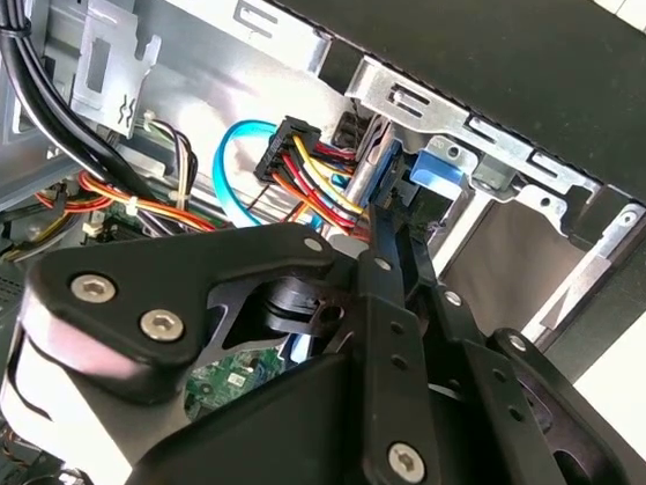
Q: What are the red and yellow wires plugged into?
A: A black connector
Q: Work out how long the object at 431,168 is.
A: 0.7 inches
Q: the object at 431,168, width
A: 0.4 inches
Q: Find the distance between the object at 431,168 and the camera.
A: 5.8 inches
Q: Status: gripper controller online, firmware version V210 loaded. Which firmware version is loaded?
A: The gripper controller has firmware version V210 loaded.
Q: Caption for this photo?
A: Robot gripper inside a computer case
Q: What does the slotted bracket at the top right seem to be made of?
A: Metal
